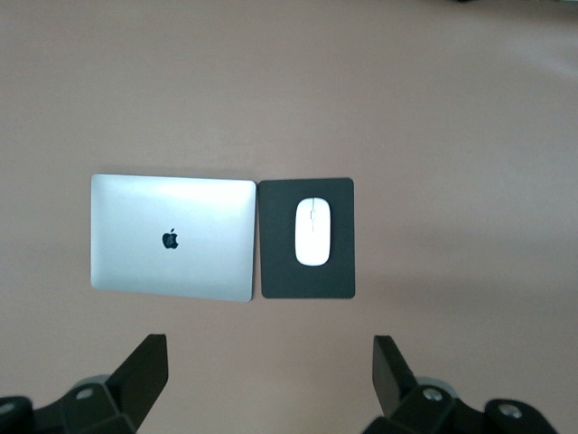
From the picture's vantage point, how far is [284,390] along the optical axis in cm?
62.7

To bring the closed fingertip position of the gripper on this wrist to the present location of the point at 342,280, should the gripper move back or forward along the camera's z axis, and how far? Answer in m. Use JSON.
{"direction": "forward", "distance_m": 0.440}

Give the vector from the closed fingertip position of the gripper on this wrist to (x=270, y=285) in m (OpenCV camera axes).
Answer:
(-0.027, 0.051, 0.452)

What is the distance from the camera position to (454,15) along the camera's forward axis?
22.09 inches

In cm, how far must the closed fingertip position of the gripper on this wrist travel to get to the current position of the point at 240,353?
50.5

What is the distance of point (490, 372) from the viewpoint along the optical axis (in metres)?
0.592

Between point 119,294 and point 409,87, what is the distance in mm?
628

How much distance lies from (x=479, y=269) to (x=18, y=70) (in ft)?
2.914

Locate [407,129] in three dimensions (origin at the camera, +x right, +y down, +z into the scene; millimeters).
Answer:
(192, -151, 579)

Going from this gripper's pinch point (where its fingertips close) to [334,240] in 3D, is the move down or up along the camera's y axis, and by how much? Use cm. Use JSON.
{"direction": "up", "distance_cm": 3.0}

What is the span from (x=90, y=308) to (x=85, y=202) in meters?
0.200

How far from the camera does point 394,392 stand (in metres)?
0.120

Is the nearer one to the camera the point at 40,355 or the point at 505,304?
the point at 505,304

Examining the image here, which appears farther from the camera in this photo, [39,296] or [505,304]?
[39,296]

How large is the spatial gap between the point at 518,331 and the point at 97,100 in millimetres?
836

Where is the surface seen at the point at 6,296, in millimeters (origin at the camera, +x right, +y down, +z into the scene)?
(-546, 144, 665)

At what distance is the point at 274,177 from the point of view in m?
0.604

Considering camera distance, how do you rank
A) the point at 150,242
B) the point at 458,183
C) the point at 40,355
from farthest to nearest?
1. the point at 40,355
2. the point at 150,242
3. the point at 458,183

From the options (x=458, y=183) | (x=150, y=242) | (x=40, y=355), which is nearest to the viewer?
(x=458, y=183)

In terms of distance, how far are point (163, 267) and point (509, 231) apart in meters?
0.596

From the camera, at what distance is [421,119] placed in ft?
1.889

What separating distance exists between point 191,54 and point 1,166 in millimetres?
415

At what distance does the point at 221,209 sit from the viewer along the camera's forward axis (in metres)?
0.607

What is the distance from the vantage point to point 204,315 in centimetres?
63.1

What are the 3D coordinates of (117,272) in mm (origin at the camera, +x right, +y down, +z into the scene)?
(-319, 95, 638)

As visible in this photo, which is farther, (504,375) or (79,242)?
(79,242)

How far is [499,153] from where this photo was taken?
0.568 m
